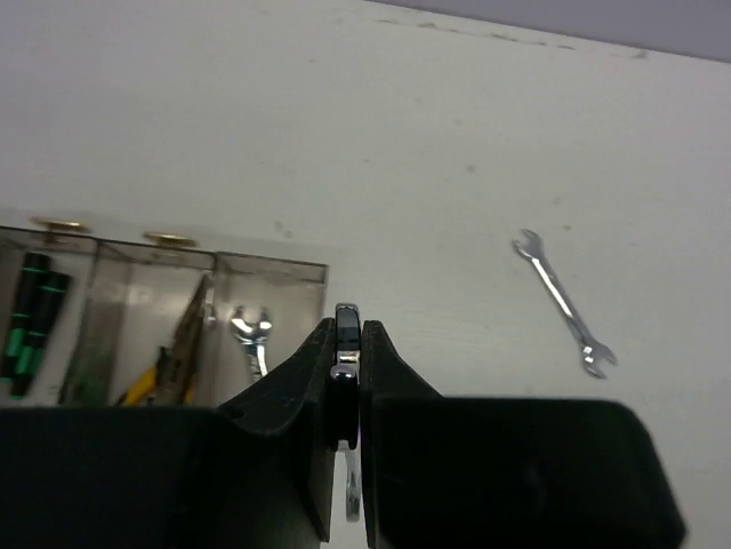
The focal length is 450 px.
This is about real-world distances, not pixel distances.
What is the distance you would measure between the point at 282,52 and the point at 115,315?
0.877ft

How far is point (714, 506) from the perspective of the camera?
1.288 feet

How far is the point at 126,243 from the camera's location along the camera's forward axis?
0.306 meters

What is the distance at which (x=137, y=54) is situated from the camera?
15.06 inches

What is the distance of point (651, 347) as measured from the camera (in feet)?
1.331

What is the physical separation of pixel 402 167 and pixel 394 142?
0.97 inches

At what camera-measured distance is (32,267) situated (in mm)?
330

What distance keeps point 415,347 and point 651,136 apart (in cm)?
32.0

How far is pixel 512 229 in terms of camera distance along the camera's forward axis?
0.404m

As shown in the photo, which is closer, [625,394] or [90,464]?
[90,464]

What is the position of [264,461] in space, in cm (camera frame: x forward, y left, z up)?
(4.9, 1.2, -2.0)

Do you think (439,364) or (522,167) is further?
(522,167)

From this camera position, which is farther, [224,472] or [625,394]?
[625,394]

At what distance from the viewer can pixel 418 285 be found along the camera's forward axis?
38.5cm

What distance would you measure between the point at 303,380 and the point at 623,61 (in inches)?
20.12

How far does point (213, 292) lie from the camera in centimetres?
35.0

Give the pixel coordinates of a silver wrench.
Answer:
[346,311]

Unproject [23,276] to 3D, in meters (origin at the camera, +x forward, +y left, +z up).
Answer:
(0.329, 0.257, 0.004)
